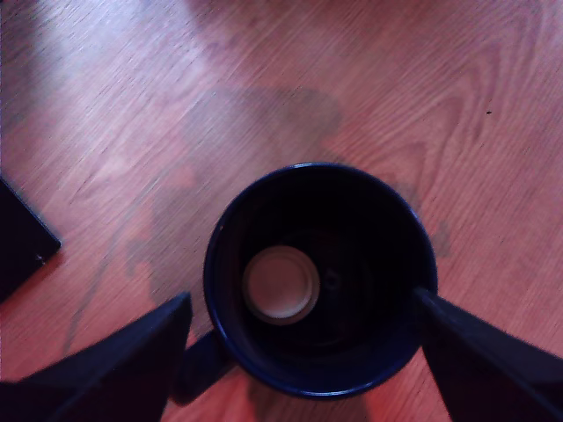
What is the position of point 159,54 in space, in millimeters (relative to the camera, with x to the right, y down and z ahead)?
(-82, -107, 274)

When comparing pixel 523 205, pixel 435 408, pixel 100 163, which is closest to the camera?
pixel 435 408

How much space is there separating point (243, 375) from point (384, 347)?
99 mm

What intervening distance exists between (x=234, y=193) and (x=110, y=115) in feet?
0.331

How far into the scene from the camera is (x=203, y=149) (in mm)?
255

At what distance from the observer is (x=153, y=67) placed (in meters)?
0.272

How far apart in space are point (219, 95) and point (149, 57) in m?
0.058

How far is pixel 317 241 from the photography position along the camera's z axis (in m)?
0.225

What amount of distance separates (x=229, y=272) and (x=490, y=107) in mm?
197

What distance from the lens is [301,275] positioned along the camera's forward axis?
0.591 ft

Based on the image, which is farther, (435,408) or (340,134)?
(340,134)

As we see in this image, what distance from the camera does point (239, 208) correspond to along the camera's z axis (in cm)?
15.0

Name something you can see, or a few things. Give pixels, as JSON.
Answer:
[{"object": "cup", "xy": [321, 277]}]

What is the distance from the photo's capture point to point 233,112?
260mm

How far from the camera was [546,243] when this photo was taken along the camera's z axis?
0.227 meters

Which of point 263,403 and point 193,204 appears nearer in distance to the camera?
point 263,403

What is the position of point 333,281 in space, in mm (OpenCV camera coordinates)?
(29, 39, 219)

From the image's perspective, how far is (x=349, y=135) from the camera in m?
0.251
